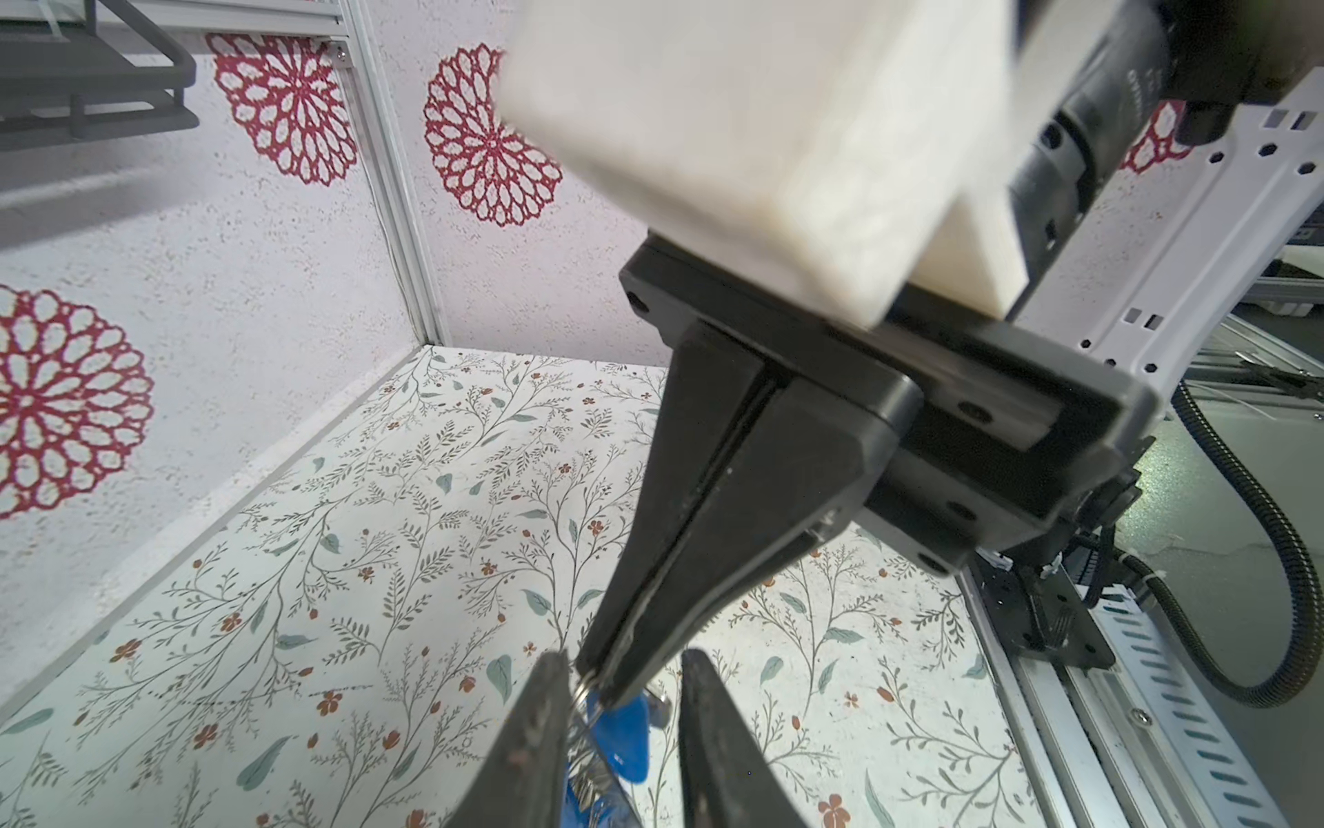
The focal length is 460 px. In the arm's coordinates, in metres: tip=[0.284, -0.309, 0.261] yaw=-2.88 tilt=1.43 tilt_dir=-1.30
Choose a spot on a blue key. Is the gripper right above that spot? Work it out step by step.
Blue key: pixel (627, 738)
Where the gripper would land: (618, 677)
Gap right in the image ≈ 0.000 m
Gap up in the image ≈ 0.001 m
Image right, in the arm's axes = (cos(yaw), sin(yaw)) = (cos(-2.88), sin(-2.88)) = (-0.966, -0.259)
Image up, in the arm's axes = (-sin(yaw), cos(yaw)) = (0.259, -0.966)
Move = gap right · image right + gap up · image up = 0.000 · (-0.966, -0.259) + 0.001 · (0.259, -0.966) = (0.000, -0.001) m
Goal = tip + move = (0.284, -0.309) + (0.000, -0.001) = (0.284, -0.310) m
Distance to move = √(0.000² + (-0.001)²) = 0.001 m
Lined up (within 0.02 m)? 0.001 < 0.02, so yes
